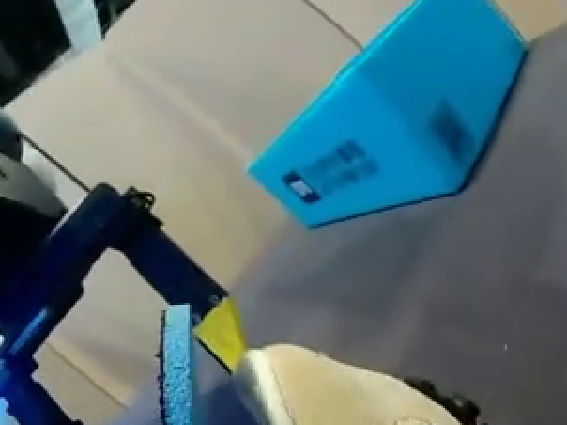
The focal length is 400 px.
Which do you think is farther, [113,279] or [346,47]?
[346,47]

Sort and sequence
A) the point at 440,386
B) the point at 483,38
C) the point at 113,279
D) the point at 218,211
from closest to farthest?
the point at 440,386 → the point at 483,38 → the point at 113,279 → the point at 218,211

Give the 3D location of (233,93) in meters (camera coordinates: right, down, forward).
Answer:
(-0.214, -0.582, 1.850)

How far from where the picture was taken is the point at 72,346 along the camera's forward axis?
5.174 feet

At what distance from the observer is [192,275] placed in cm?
16.4

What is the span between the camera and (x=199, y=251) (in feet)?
5.303

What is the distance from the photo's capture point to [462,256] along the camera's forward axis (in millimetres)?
268

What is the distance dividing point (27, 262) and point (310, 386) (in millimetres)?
142

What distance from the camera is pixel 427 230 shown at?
0.341m

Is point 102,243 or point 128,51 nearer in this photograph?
point 102,243

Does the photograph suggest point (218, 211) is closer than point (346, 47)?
Yes

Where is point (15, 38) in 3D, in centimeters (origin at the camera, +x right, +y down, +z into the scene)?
(-324.0, -255.6, 401.3)

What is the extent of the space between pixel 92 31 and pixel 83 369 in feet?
16.682

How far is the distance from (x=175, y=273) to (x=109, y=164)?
1.554m

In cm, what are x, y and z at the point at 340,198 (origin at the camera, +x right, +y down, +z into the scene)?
(7.4, -2.0, 51.0)

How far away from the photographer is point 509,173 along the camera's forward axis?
29.2 centimetres

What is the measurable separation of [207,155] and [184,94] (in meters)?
0.332

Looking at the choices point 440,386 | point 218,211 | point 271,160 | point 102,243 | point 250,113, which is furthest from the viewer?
point 250,113

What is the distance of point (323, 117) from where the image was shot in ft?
1.318

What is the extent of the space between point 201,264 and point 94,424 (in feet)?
3.273

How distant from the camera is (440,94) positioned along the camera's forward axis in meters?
0.348

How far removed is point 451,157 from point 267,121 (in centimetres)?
160.5

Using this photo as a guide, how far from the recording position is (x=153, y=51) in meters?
1.774
